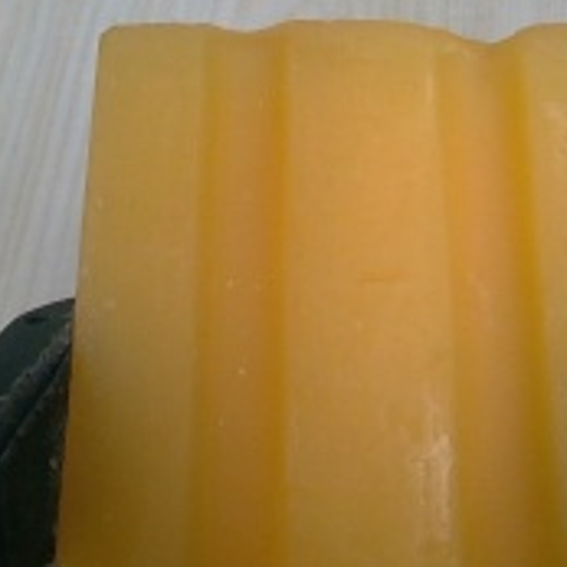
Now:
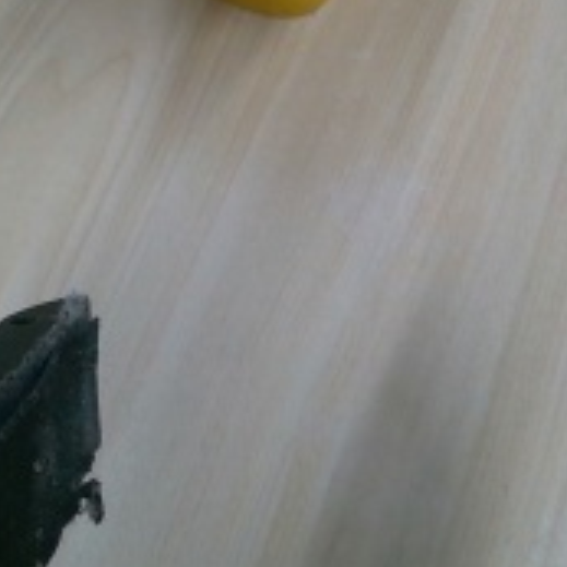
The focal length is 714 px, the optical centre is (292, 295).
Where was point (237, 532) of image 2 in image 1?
out of view
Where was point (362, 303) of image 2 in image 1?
out of view
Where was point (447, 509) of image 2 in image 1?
out of view
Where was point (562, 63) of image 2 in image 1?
out of view
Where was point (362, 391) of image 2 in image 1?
out of view
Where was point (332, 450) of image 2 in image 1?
out of view
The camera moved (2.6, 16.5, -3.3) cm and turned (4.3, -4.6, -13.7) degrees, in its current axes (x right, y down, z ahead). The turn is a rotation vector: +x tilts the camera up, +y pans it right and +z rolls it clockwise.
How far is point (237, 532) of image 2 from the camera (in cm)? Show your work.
Same point in image 1: out of view, so can't triangulate
Estimated depth ≈ 16.8 cm
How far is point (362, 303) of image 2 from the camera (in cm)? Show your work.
Same point in image 1: out of view, so can't triangulate
Estimated depth ≈ 18.4 cm
